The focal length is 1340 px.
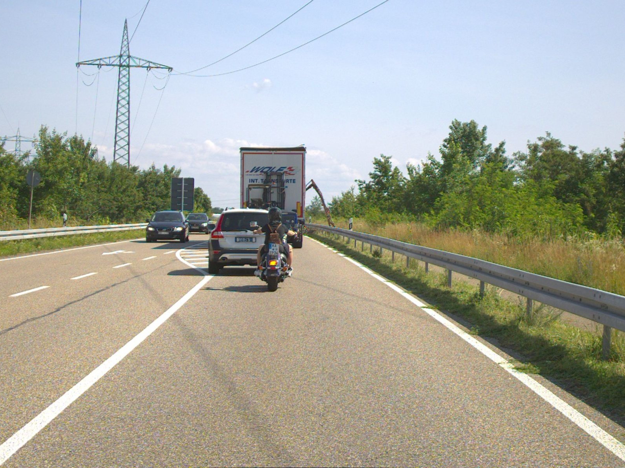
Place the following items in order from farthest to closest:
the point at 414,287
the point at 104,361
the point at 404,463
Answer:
the point at 414,287
the point at 104,361
the point at 404,463

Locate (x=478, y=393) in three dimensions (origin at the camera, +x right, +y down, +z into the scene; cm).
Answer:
(139, 133, 1123)

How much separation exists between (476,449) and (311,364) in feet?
15.3

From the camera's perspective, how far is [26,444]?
29.2 feet

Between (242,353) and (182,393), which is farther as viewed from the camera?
(242,353)

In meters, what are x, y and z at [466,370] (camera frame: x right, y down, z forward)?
(1.48, 1.30, 12.87)

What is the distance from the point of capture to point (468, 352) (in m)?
14.4

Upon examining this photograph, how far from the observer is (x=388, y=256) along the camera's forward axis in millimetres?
40657

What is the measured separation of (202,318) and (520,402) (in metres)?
8.45

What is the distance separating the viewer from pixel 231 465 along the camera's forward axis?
318 inches

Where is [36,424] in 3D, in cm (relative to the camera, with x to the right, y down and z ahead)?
(-194, 133, 940)

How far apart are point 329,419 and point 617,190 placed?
54230mm

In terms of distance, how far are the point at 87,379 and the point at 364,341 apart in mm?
4493

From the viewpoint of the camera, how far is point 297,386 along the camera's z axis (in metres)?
11.5

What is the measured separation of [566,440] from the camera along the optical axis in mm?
8961

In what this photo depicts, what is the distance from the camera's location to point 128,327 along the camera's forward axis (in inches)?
673

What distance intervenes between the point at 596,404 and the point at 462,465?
2868 millimetres

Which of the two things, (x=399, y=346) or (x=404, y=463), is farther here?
(x=399, y=346)

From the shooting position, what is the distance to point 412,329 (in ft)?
56.1

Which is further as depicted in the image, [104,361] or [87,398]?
[104,361]

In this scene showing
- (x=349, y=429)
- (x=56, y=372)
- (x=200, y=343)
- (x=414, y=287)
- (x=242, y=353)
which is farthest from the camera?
(x=414, y=287)

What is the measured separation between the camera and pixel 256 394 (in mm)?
11084

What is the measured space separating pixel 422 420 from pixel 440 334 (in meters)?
6.74
